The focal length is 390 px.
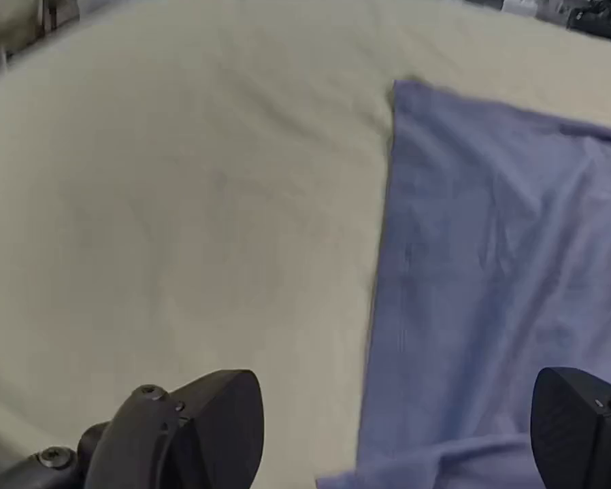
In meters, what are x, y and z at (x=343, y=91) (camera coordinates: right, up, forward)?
(0.041, 0.184, 0.439)

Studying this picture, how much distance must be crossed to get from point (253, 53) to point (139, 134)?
0.240m

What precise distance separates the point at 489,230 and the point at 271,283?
17.1 centimetres

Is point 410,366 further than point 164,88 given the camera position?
No

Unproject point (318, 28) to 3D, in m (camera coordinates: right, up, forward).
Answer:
(0.009, 0.382, 0.617)

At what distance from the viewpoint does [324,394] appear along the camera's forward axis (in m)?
0.209

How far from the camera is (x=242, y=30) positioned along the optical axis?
0.612 meters

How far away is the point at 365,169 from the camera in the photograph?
336 millimetres

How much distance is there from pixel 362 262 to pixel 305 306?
0.053m

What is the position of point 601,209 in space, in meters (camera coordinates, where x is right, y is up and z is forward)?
(0.281, 0.028, 0.293)

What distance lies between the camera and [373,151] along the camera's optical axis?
14.00 inches

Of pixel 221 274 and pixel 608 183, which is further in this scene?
pixel 608 183

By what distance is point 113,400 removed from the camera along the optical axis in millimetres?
209

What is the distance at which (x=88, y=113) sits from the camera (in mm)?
427

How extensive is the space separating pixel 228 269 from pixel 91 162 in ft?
0.694

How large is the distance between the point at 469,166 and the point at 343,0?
690 millimetres

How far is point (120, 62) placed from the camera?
54.0 centimetres

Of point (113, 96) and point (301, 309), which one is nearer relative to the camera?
point (301, 309)

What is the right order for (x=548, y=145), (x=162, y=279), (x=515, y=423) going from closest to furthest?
1. (x=515, y=423)
2. (x=162, y=279)
3. (x=548, y=145)

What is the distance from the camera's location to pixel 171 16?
71.7 centimetres

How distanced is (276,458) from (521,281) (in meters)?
0.198

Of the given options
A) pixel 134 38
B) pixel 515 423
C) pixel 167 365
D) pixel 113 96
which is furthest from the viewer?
pixel 134 38

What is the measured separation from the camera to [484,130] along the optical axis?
376mm
